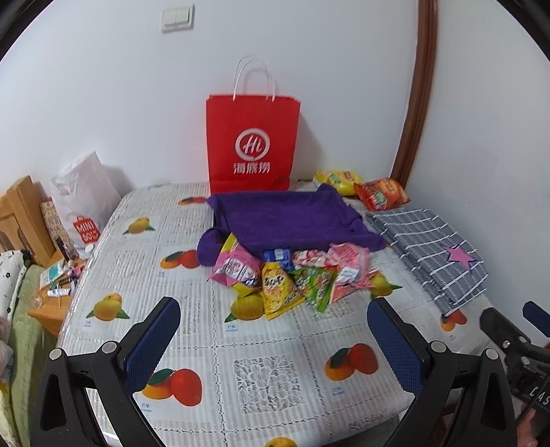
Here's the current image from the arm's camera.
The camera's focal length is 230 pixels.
Does the spot at pixel (x=459, y=174) appear closer to the camera than the spot at pixel (x=197, y=285) in this picture?
1) No
2) Yes

1

How much distance separates the camera from the spot at pixel (x=242, y=345)?
1) 0.474 metres
2) 0.271 metres
3) 0.155 metres

2

For my depth test, please say which of the spot at pixel (x=356, y=295) and the spot at pixel (x=217, y=379) is the farther object.
1) the spot at pixel (x=217, y=379)
2) the spot at pixel (x=356, y=295)

2

Length of the straight line joining the spot at pixel (x=356, y=295) and the spot at pixel (x=382, y=114)?
1) 2.519 metres
2) 0.325 metres
3) 0.643 metres
4) 1.273 metres

3

What is the depth value of the spot at pixel (x=382, y=114)?
1) 0.998 metres
2) 1.502 metres
3) 2.259 metres
4) 0.664 metres

4

